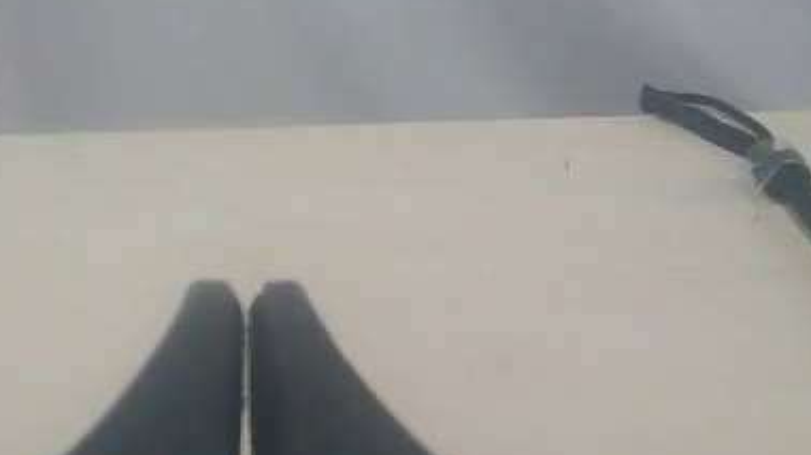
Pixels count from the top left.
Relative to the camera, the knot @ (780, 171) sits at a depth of 59.6cm.
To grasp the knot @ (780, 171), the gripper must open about 3.0cm.
